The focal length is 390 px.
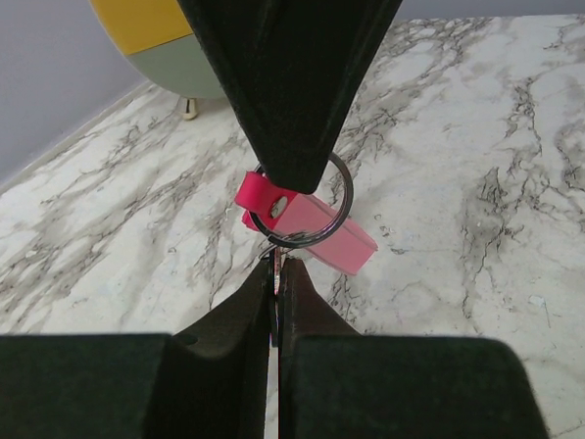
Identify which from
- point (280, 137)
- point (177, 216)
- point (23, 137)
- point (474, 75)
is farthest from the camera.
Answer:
point (23, 137)

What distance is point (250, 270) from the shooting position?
27.9 cm

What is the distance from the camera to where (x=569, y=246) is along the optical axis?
23.2 centimetres

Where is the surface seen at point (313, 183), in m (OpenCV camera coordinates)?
(0.005, -0.009, 0.098)

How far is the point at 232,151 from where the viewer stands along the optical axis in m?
0.397

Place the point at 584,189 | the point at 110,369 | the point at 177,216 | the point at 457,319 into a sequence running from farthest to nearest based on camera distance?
1. the point at 177,216
2. the point at 584,189
3. the point at 457,319
4. the point at 110,369

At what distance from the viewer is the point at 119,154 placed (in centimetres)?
45.3

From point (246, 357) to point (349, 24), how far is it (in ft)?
0.222

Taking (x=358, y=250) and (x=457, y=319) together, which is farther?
(x=457, y=319)

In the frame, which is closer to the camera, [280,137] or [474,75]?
[280,137]

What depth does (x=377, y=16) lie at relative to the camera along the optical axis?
0.077 metres

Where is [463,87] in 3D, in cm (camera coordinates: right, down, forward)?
(17.2, -13.3, 38.2)

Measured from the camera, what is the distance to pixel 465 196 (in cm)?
28.0

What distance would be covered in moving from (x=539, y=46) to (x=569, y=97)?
0.107m

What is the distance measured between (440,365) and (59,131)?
61.8cm

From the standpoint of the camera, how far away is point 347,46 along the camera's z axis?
0.082 m

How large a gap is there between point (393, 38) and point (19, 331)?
51.5cm

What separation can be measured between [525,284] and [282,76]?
20.7 cm

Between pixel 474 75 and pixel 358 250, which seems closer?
pixel 358 250

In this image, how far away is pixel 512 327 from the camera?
0.206 meters

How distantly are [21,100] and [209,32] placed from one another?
1.776 ft

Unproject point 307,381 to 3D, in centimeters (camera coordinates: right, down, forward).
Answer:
(0.1, 1.3, 3.1)

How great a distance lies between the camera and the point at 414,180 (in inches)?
11.96
